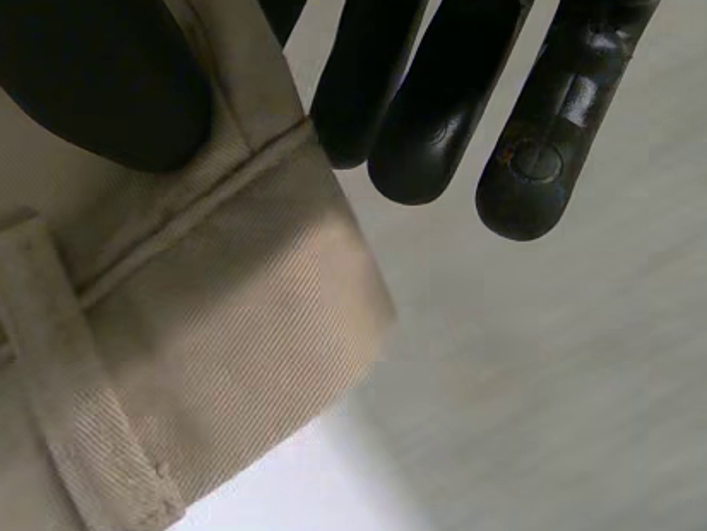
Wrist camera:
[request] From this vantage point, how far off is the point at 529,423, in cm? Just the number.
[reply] 61.0
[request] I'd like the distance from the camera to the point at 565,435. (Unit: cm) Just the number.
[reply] 60.6
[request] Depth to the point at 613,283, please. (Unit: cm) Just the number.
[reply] 57.7
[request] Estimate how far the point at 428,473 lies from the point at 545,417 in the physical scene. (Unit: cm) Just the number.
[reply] 11.8
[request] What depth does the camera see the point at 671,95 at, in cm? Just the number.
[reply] 54.4
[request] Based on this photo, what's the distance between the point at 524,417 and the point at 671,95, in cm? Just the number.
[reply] 29.6
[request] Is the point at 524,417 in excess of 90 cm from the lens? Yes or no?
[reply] no
